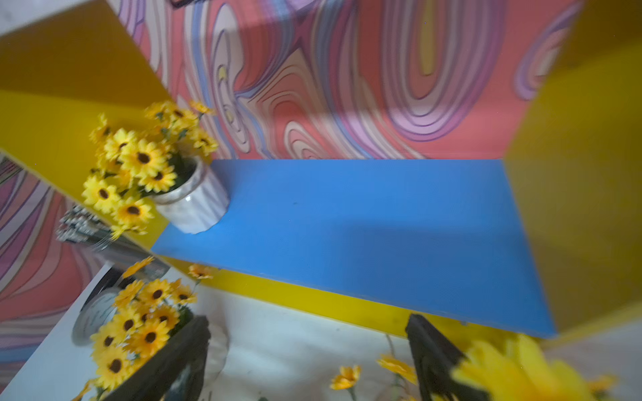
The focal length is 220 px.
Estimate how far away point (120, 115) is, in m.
0.313
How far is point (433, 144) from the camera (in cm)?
52.1
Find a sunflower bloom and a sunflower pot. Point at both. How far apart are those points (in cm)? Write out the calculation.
Sunflower bloom: at (344, 382), depth ≈ 22.5 cm
Sunflower pot: at (195, 205), depth ≈ 32.5 cm
Difference in the image plane ≈ 25.9 cm
Depth difference = 32.5 − 22.5 = 10.0 cm
Total distance = √(difference in the image plane² + depth difference²) = √(25.9² + 10.0²) = 27.8 cm
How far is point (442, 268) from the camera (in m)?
0.243
